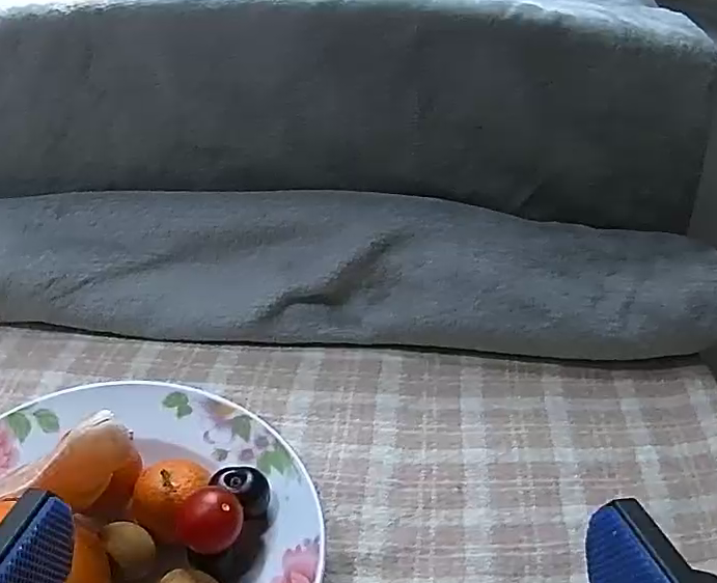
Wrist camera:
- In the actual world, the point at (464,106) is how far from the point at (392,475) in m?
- about 0.208 m
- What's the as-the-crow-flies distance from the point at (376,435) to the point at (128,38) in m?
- about 0.264 m
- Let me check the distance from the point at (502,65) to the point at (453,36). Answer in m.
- about 0.032 m
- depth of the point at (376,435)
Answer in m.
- about 0.320 m
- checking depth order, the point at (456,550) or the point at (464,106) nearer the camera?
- the point at (456,550)
